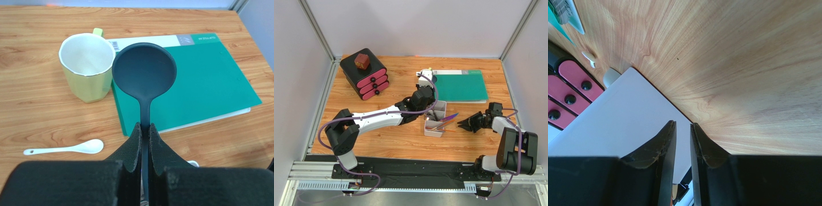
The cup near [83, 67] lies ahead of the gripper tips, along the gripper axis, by 19.8 cm.
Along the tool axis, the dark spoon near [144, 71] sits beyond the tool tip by 1.7 cm.
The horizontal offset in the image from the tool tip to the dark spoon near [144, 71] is 0.1 cm to the left.
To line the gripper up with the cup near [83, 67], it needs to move 12.1 cm to the left.
